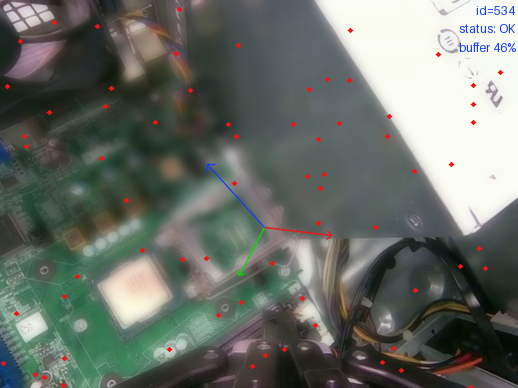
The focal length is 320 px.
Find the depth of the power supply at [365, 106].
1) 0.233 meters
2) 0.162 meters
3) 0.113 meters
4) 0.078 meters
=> 4
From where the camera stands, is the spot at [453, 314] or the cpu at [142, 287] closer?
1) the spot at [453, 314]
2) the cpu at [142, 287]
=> 2
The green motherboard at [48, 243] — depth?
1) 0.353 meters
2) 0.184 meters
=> 2
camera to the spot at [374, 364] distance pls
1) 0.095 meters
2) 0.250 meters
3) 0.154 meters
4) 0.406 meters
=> 1
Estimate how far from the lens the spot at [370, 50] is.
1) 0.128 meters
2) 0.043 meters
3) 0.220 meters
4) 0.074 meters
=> 4
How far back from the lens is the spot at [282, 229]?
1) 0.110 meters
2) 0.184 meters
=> 2
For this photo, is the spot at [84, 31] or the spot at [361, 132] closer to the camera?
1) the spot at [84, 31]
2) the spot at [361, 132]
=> 2
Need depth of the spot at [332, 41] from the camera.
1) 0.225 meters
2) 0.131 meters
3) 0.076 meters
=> 3
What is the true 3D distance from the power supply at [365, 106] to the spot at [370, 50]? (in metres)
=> 0.013 meters
